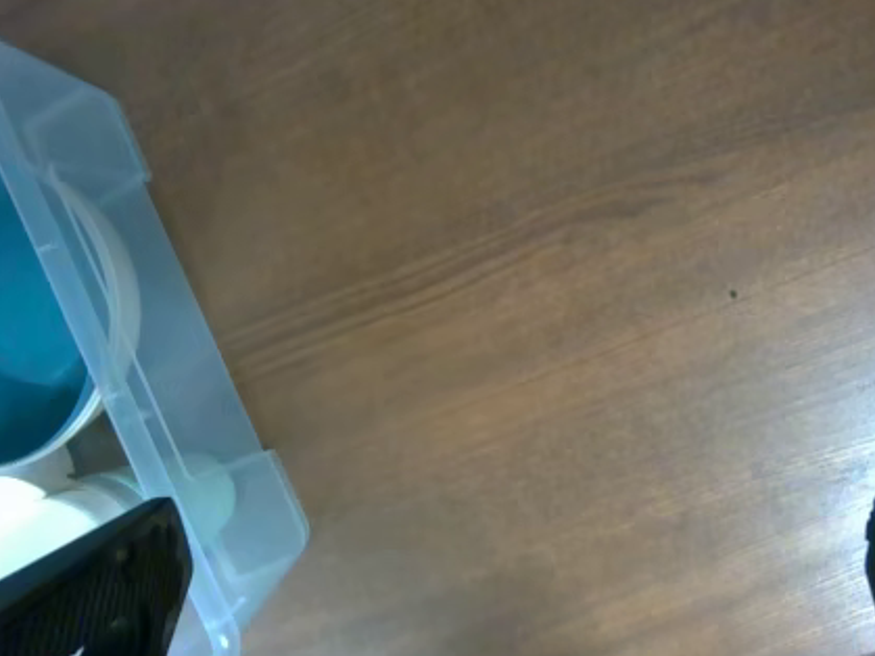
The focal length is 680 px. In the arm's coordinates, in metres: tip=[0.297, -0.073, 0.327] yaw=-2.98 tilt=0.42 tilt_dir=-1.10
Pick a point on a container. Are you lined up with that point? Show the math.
Container: at (42, 105)
Where the gripper would land: (586, 330)
Gap right in the picture ≈ -0.307 m
Gap up in the picture ≈ 0.129 m
Picture right, in the arm's axes = (cos(yaw), sin(yaw)) = (cos(-2.98), sin(-2.98)) = (-0.987, -0.161)
Picture up, in the arm's axes = (-sin(yaw), cos(yaw)) = (0.161, -0.987)
Move = gap right × picture right + gap up × picture up = -0.307 × (-0.987, -0.161) + 0.129 × (0.161, -0.987) = (0.324, -0.078) m
Goal = tip + move = (0.297, -0.073) + (0.324, -0.078) = (0.621, -0.151) m
Length of the move = √(0.324² + (-0.078)²) = 0.333 m
Lined up (within 0.02 m)? 0.333 ≥ 0.02, so no
